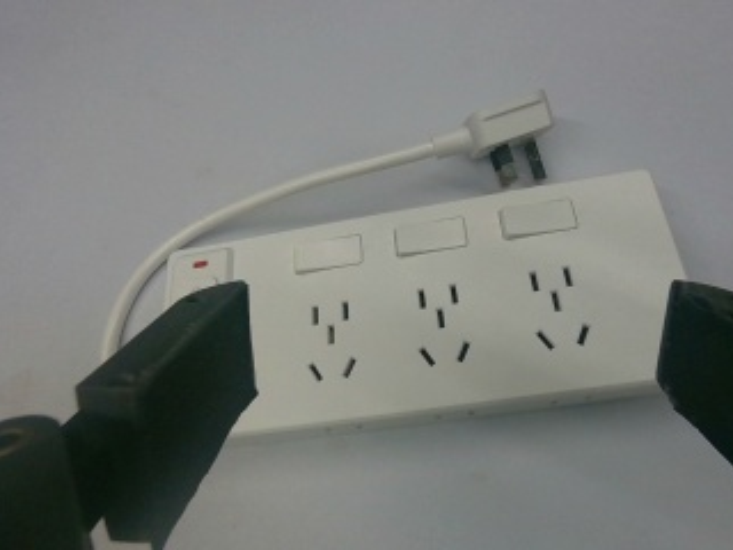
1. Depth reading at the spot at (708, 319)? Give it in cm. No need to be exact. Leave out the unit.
8
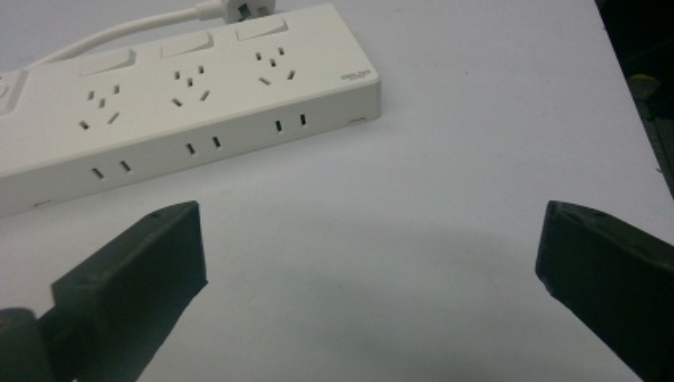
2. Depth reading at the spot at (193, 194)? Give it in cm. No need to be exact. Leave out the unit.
17
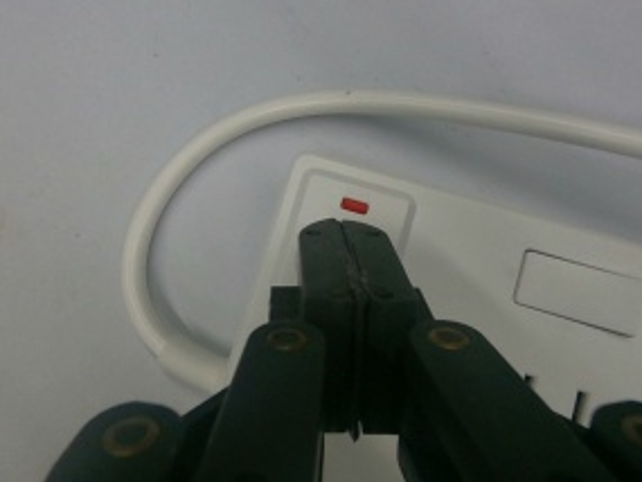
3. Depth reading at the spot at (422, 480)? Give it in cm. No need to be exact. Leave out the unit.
7
